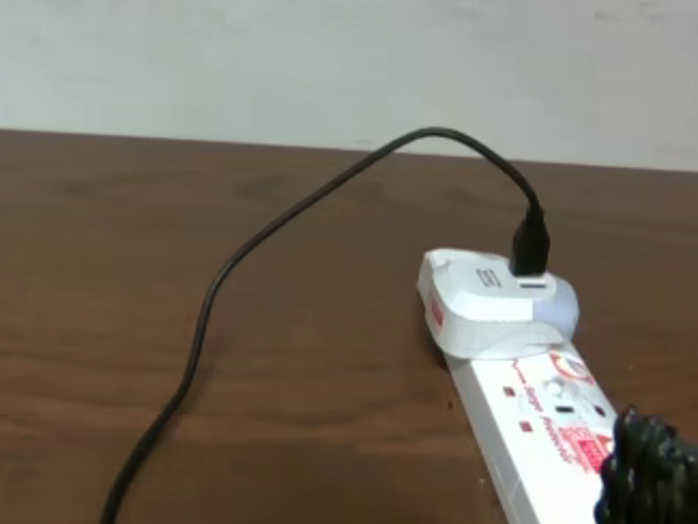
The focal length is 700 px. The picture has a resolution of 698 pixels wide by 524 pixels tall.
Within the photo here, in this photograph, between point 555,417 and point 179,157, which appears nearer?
point 555,417

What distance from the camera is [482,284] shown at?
351 mm

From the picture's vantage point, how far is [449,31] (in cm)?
58.4

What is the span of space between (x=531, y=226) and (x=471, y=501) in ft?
0.433

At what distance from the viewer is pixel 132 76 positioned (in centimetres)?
56.8

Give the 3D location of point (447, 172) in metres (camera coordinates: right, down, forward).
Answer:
(0.080, -0.075, 0.601)

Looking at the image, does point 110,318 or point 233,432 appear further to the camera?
point 110,318

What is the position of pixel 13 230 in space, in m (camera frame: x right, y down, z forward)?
(-0.222, -0.021, 0.436)

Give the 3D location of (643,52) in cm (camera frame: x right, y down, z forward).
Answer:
(24.2, -17.5, 61.6)

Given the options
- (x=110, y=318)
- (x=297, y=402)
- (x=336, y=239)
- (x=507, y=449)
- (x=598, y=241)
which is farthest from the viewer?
(x=598, y=241)

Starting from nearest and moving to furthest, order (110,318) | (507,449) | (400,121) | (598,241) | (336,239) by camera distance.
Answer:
(507,449) → (110,318) → (336,239) → (598,241) → (400,121)

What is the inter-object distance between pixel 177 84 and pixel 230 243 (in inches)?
7.63

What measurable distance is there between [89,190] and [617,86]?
0.450m

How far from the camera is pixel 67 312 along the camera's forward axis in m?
0.375

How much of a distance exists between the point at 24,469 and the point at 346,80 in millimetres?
418

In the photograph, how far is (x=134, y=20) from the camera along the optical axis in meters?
0.544

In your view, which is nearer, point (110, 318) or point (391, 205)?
point (110, 318)

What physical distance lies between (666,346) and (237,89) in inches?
14.66

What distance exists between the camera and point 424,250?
48.6 centimetres

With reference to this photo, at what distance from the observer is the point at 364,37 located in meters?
0.577

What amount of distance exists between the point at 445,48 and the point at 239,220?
238mm

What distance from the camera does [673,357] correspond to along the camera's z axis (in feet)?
1.383

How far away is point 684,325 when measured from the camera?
451mm
